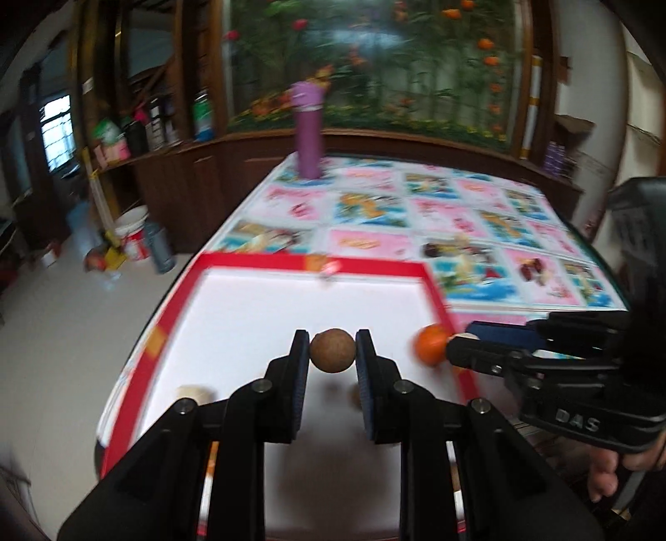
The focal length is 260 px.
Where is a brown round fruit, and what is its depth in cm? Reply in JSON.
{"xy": [331, 348], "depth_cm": 10.8}
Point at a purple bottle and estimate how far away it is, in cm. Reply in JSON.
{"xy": [306, 94], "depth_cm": 42.2}
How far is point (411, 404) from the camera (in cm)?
6.7
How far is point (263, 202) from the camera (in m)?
0.44
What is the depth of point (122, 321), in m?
1.08
